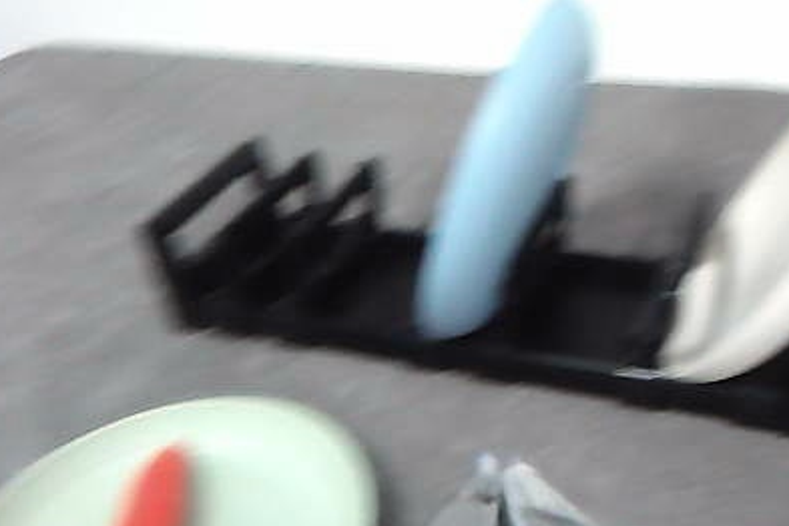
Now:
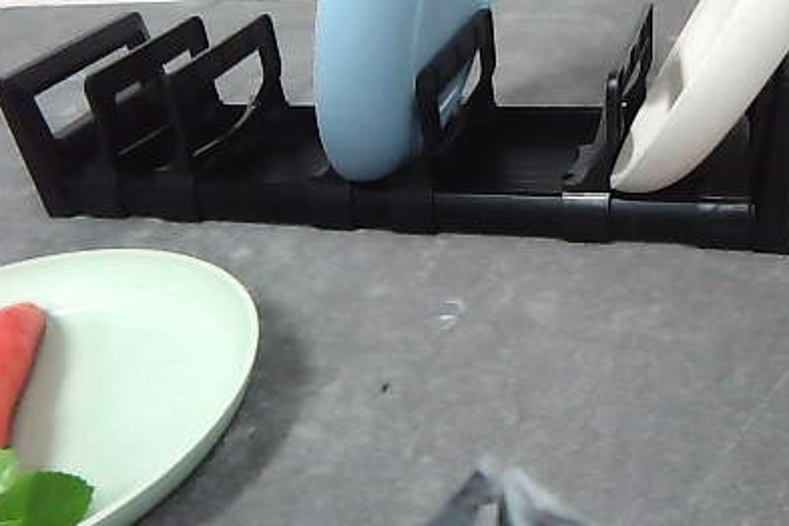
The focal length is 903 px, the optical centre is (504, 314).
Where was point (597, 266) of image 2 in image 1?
[646, 436]
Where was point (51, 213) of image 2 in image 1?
[176, 326]
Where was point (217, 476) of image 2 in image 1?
out of view
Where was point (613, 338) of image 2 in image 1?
[657, 520]
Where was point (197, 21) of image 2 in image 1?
[306, 161]
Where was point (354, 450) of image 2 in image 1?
out of view
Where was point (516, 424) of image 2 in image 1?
out of view
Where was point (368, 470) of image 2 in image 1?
out of view
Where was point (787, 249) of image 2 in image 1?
out of view
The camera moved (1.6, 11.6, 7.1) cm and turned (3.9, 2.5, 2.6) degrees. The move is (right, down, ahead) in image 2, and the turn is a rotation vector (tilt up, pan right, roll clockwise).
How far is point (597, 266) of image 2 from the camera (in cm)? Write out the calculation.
In image 1: (646, 436)
Lens distortion: small
Corrected for the turn = (646, 436) rotated by (-3.9, -2.5, -2.6) degrees = (614, 493)
Disparity in y = 493 - 266 = 227 px
Pixels from centre = 493 - 314 = 179 px
Depth = (focal length · move down - pixels from centre · move ahead) / disparity = (903 · 11.6 - 179 · 7.1) / 227 = (10474.8 - 1270.9) / 227 = 9203.9 / 227 = 40.5 cm
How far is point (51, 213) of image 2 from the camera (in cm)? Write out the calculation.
In image 1: (176, 326)
Lens distortion: small
Corrected for the turn = (176, 326) rotated by (-3.9, -2.5, -2.6) degrees = (132, 404)
Disparity in y = 404 - 213 = 191 px
Pixels from centre = 404 - 314 = 90 px
Depth = (focal length · move down - pixels from centre · move ahead) / disparity = (903 · 11.6 - 90 · 7.1) / 191 = (10474.8 - 639) / 191 = 9835.8 / 191 = 51.5 cm
